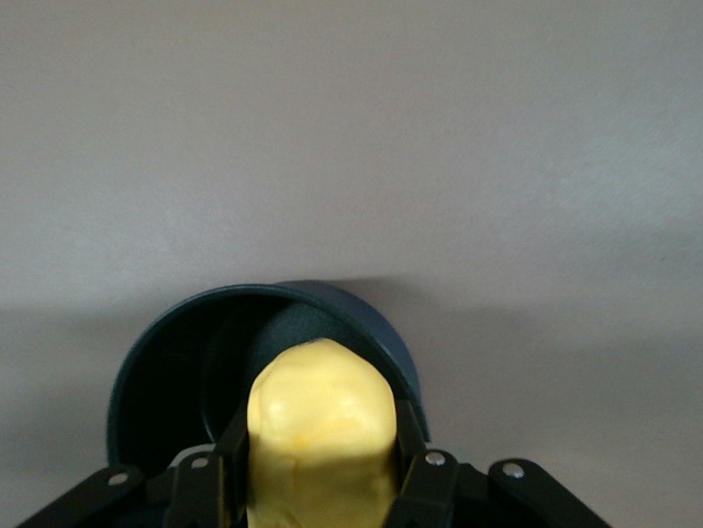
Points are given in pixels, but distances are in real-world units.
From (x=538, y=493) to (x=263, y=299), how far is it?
0.214 m

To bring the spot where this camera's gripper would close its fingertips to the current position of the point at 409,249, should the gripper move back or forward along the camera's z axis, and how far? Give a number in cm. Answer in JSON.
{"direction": "forward", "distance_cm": 10.9}

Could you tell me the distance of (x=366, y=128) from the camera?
0.273 meters

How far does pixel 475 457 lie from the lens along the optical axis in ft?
0.895

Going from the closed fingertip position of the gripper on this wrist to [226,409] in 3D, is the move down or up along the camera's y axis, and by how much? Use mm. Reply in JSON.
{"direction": "down", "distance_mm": 40}

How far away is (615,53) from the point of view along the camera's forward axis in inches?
9.73

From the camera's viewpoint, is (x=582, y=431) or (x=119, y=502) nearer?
(x=119, y=502)

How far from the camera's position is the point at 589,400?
260 millimetres

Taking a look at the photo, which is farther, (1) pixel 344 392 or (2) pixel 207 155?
(2) pixel 207 155

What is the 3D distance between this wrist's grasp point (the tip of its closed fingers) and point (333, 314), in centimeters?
5.2

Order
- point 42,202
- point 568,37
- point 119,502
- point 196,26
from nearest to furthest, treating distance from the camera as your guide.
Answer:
point 119,502, point 568,37, point 196,26, point 42,202

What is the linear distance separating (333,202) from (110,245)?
168mm

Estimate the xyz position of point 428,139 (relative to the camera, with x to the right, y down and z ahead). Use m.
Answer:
(0.047, -0.080, 0.267)

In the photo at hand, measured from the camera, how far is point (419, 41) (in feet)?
0.867

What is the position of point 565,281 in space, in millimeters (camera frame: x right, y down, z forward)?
(129, 9, 258)

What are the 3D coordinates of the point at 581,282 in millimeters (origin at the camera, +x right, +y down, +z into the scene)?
(138, 10, 257)

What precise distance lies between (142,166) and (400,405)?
254 mm

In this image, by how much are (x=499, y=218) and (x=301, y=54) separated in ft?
0.543

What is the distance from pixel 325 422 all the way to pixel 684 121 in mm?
264

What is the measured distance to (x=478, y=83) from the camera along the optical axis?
26.0cm

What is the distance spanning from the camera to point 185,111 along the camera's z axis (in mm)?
292

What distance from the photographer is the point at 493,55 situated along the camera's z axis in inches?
10.16

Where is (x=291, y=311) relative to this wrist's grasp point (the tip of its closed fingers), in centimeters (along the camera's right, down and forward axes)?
(-3.1, -2.9, 11.9)

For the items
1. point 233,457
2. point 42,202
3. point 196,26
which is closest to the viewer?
point 233,457

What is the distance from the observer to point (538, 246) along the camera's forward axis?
0.260 meters

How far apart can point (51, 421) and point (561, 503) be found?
0.369 meters

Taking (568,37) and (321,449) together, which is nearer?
(321,449)
